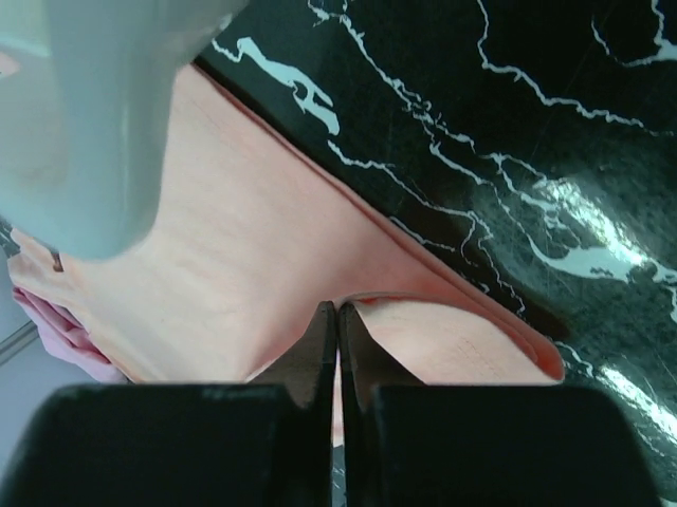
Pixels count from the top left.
How far into the scene is pixel (203, 375), counting from the camera?
[A] 23 cm [B] 101 cm [C] 48 cm [D] 213 cm
[C]
How far into the scene is the hem at (455, 337), counting from the camera?
[A] 34 cm [B] 11 cm [C] 20 cm
[C]
How far into the scene is pixel (412, 100), counting from the camera?
[A] 24 cm [B] 14 cm [C] 41 cm [D] 8 cm
[B]
